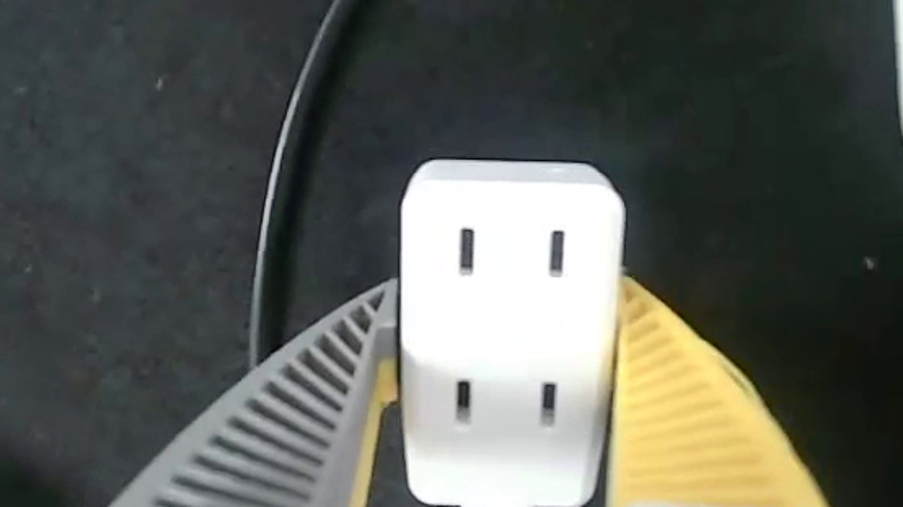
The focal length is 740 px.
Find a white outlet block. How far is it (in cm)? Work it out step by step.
Position in the image: (512, 361)
Endpoints: (399, 341), (612, 350)
Apparent size = sqrt((612 - 399)^2 + (350 - 341)^2) = 213 px
True size ≈ 3.2 cm
Distance = focal length * true size / apparent size = 740 * 3.2 / 213 = 11.1 cm
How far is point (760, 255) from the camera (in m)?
0.128
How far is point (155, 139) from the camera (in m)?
0.138
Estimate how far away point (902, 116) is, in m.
0.123
